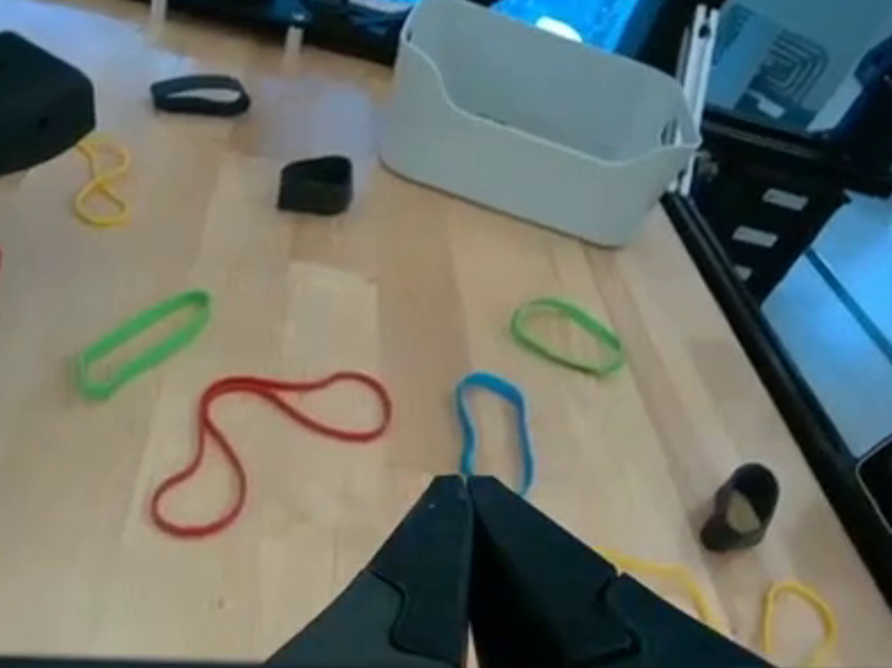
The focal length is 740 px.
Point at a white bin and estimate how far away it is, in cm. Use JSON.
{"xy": [494, 132], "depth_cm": 44.2}
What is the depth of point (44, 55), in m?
0.281
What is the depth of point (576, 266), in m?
0.461
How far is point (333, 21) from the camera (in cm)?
60.1
